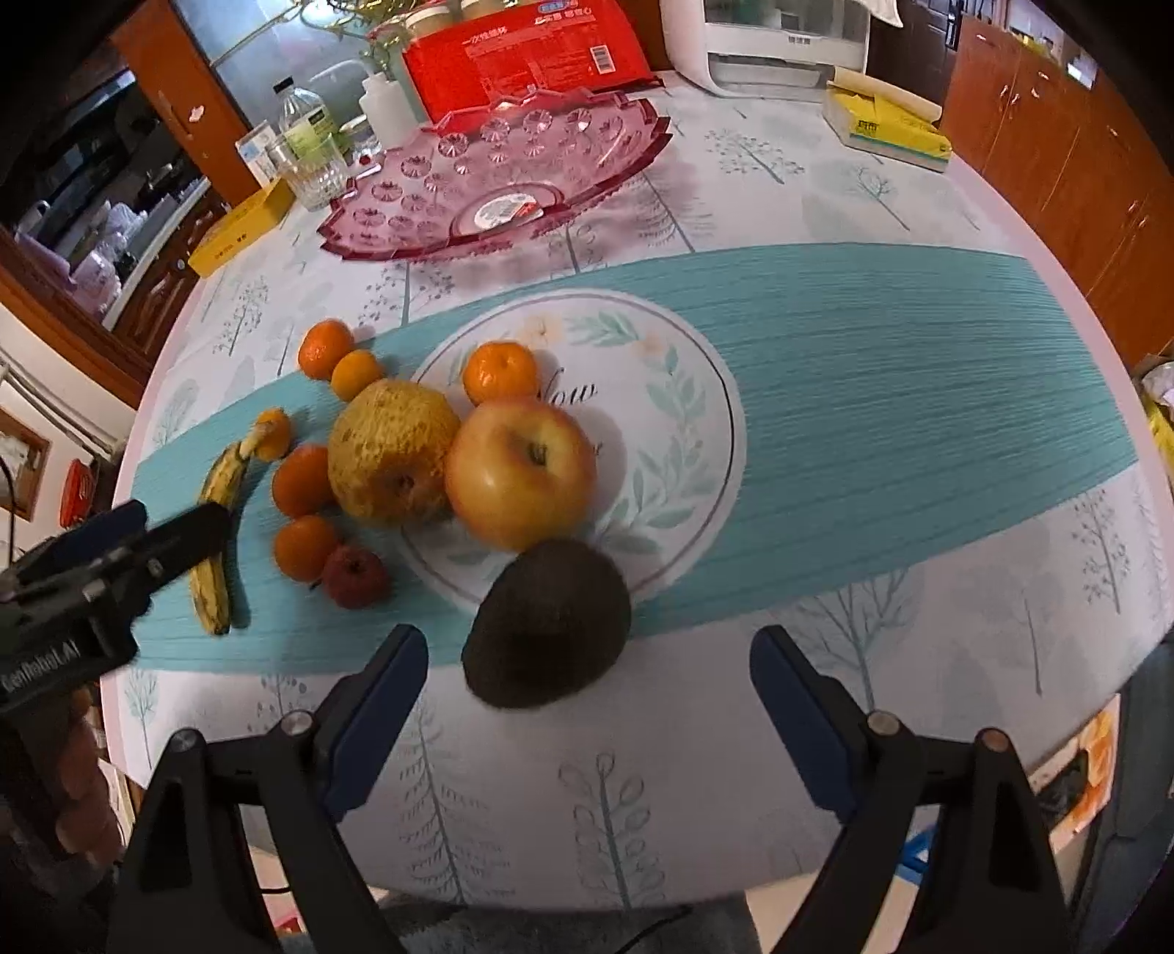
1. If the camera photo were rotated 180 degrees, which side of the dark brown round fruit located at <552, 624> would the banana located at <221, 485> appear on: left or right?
right
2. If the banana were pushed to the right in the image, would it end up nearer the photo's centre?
yes
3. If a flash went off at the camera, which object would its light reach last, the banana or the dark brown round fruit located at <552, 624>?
the banana
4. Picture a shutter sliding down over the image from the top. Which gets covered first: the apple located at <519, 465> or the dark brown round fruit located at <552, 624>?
the apple
